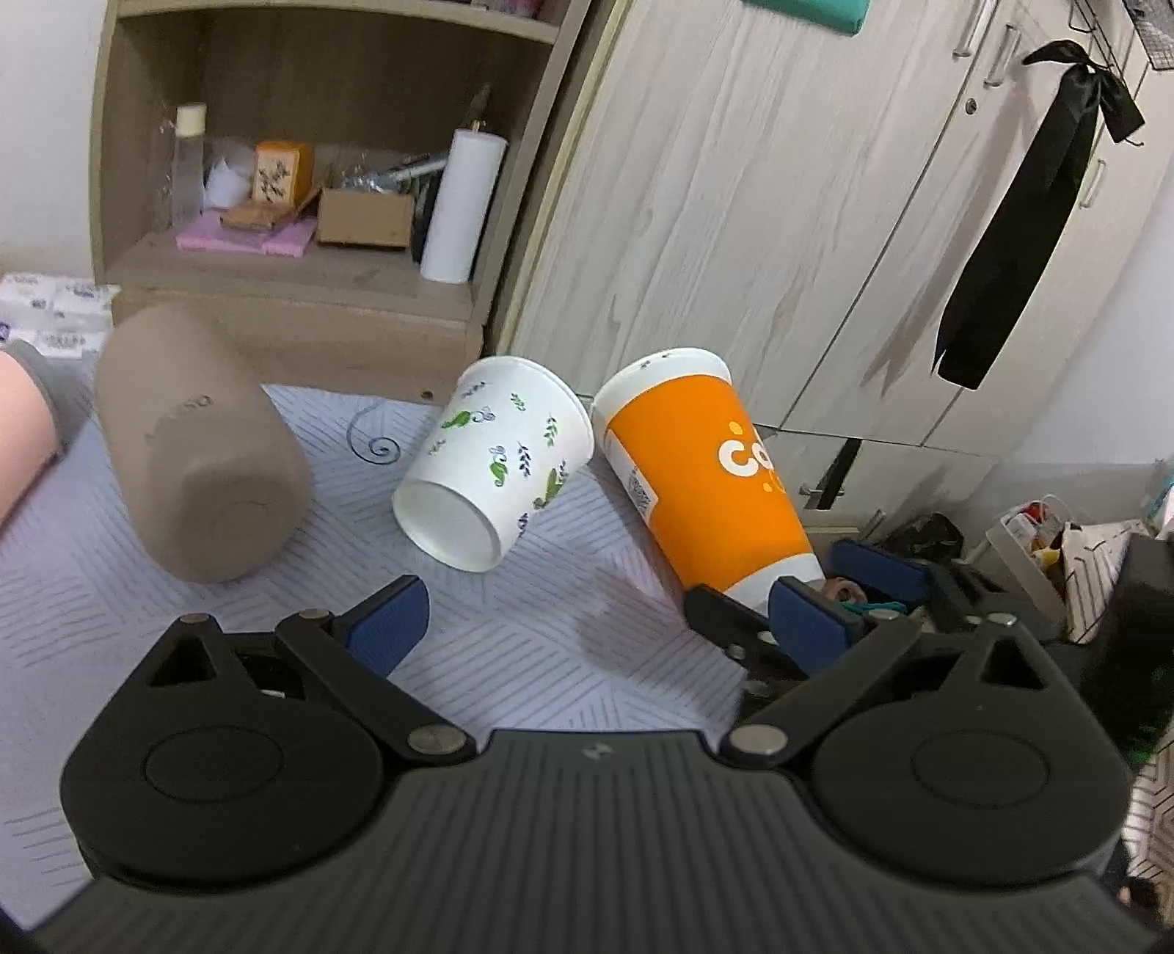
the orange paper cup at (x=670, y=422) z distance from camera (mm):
259
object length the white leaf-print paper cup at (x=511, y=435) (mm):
97
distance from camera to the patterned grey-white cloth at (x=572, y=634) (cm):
22.4
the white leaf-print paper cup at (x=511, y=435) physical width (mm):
59
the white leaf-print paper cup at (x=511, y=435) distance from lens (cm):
22.1
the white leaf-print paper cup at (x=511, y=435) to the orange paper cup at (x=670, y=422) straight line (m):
0.080
